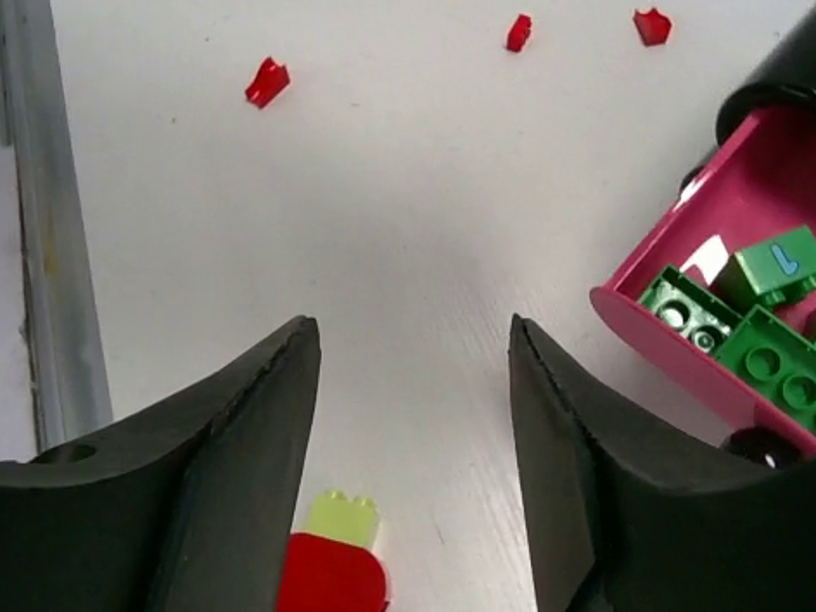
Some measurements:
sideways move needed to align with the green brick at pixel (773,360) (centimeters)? 13.3 centimeters right, approximately.
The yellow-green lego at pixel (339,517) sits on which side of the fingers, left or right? Confirmed: left.
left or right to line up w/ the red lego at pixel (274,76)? Confirmed: left.
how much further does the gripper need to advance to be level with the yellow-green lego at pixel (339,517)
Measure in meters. 0.031 meters more.
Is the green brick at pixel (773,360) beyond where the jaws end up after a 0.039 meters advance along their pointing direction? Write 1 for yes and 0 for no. 1
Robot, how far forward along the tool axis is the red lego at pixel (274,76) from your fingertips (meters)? That'd be 0.335 meters.
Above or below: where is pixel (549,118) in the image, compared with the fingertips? Pixel (549,118) appears above the fingertips in the image.
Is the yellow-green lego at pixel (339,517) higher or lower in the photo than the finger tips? The yellow-green lego at pixel (339,517) is lower in the photo.
